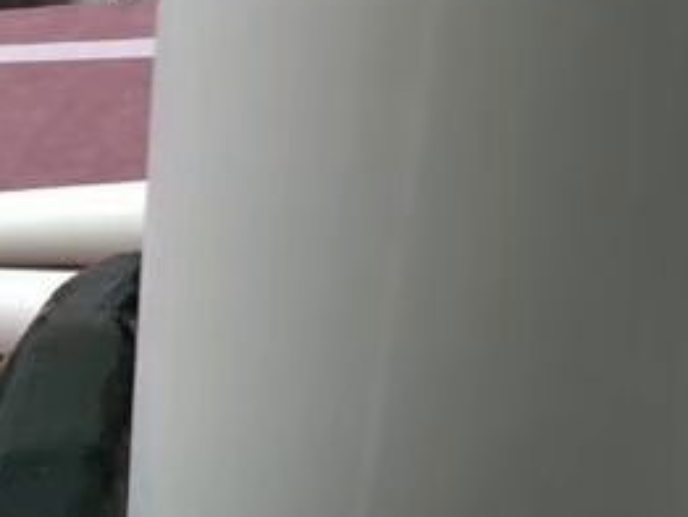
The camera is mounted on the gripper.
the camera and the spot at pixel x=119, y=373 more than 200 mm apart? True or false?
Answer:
false
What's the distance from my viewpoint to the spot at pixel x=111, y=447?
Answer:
67 mm
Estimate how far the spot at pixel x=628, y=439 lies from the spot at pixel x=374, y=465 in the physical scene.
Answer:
13 mm
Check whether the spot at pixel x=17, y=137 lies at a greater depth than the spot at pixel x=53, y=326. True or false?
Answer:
true
